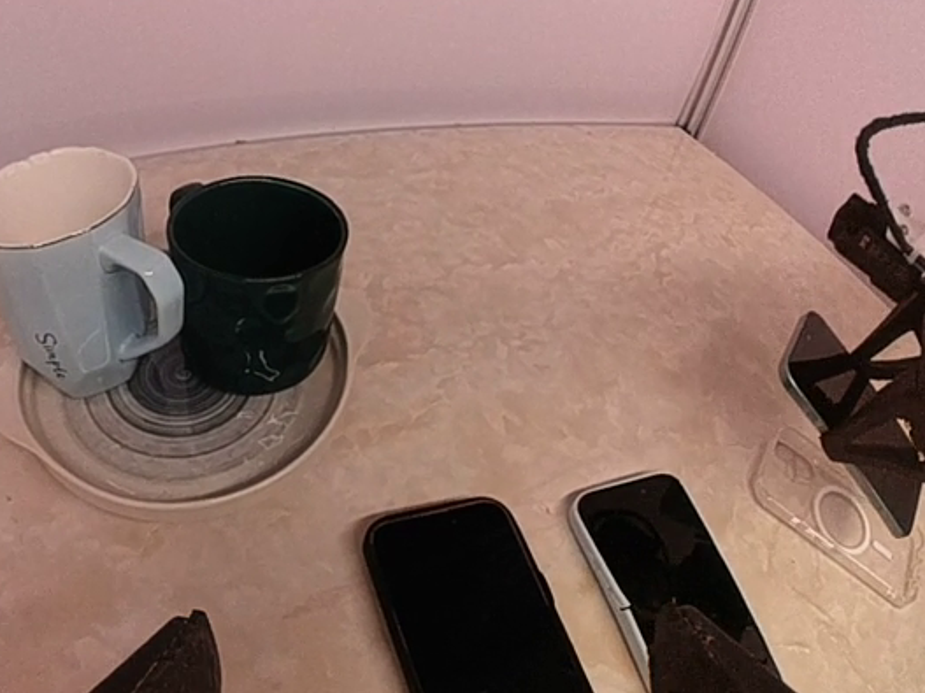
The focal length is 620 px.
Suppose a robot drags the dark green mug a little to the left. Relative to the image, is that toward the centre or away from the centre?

away from the centre

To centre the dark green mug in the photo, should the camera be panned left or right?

left

